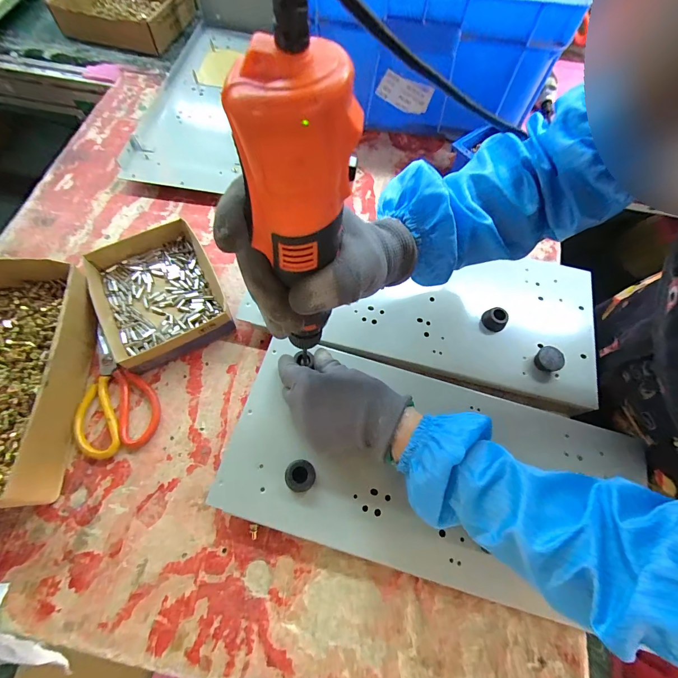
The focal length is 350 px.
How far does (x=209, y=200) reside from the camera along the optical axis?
53.1 cm

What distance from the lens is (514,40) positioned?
46.9 cm

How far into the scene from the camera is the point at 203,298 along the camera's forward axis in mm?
458

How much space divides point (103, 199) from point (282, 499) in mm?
511

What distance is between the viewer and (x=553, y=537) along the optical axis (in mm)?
234

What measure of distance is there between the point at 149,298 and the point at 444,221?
0.382 m

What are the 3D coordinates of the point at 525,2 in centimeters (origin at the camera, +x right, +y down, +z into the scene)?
(22.8, -41.1, 42.7)

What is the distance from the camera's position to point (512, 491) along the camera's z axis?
255 mm

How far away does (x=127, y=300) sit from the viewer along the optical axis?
0.453m

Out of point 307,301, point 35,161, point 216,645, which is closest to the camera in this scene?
point 307,301

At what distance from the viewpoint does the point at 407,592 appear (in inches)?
13.62

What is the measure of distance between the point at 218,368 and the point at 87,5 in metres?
0.807

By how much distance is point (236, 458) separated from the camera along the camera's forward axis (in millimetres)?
364

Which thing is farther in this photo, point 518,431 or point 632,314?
point 632,314

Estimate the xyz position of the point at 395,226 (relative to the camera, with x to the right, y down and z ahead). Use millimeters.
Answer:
(43, -87, 269)

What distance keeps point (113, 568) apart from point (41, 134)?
5.607 ft

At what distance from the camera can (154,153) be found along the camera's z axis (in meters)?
0.537

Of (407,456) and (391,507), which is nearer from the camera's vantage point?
(407,456)

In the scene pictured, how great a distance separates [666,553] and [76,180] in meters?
0.766

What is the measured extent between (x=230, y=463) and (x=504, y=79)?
639 mm

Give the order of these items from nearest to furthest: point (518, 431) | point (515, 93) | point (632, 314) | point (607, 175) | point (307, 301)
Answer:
point (307, 301) → point (607, 175) → point (518, 431) → point (632, 314) → point (515, 93)

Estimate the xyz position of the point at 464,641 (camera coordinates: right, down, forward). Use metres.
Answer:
(0.118, 0.285, 0.329)
